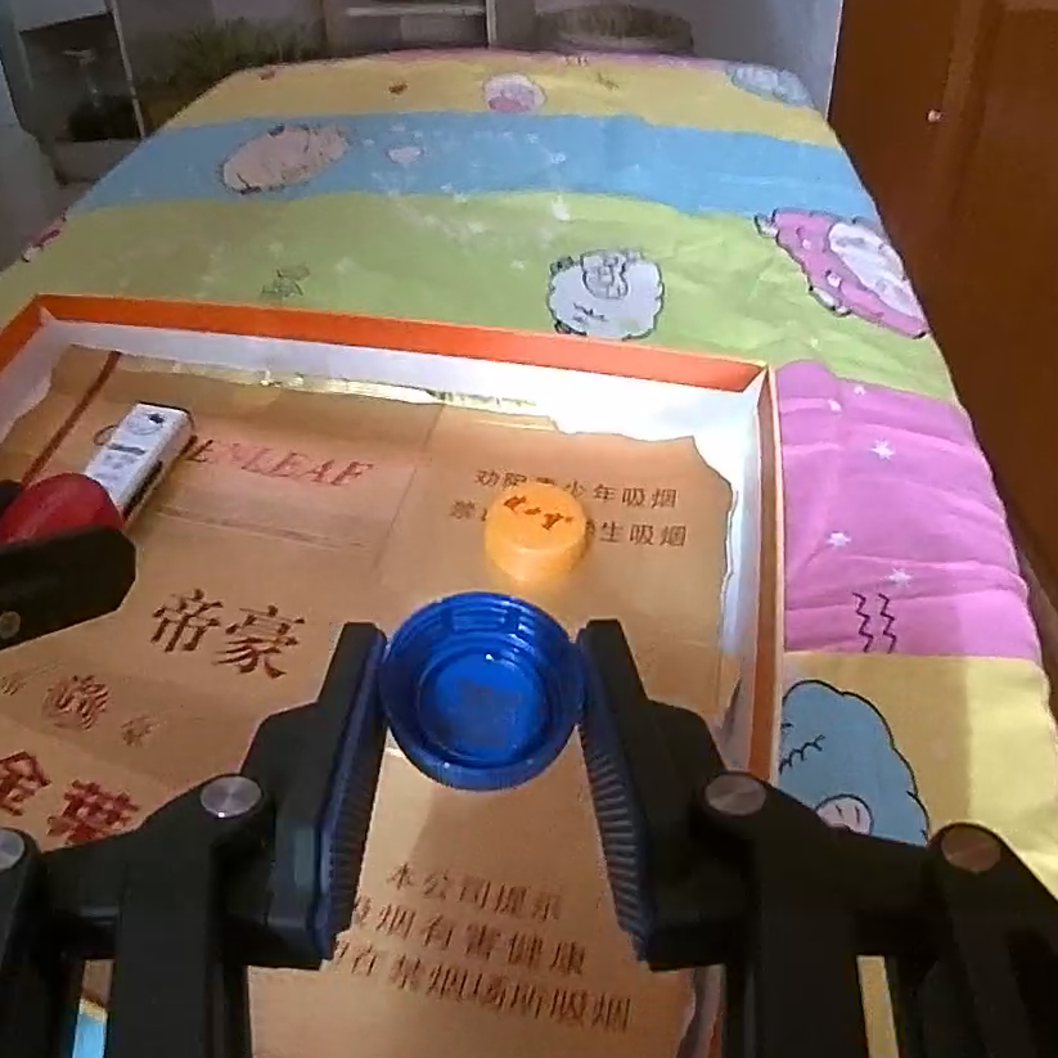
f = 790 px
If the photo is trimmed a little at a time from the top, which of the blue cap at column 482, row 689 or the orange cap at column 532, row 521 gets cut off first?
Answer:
the orange cap
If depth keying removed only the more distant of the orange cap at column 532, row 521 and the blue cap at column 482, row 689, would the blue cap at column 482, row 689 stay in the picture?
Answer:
yes
